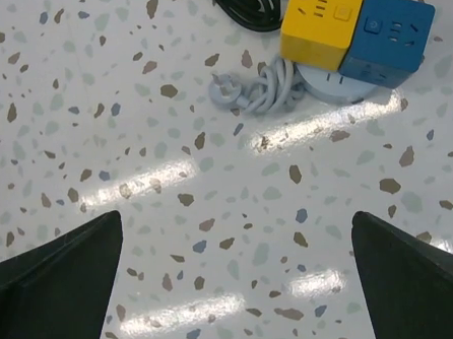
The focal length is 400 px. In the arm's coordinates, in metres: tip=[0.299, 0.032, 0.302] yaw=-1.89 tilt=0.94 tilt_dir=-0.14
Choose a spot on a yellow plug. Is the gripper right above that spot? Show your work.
Yellow plug: pixel (323, 12)
Going straight down, the gripper lands at: (302, 201)
Offset right in the picture ~ 0.027 m
Offset up in the picture ~ 0.160 m
Picture right, in the arm's axes = (cos(yaw), sin(yaw)) = (cos(-1.89), sin(-1.89)) = (-0.314, -0.949)
Picture up, in the arm's axes = (-sin(yaw), cos(yaw)) = (0.949, -0.314)
Move = offset right * picture right + offset up * picture up = 0.027 * (-0.314, -0.949) + 0.160 * (0.949, -0.314) = (0.143, -0.076) m
Target = tip + move = (0.299, 0.032) + (0.143, -0.076) = (0.442, -0.044) m
Distance to move = sqrt(0.143**2 + (-0.076)**2) = 0.162 m
Lined up (within 0.02 m)? 0.162 >= 0.02, so no
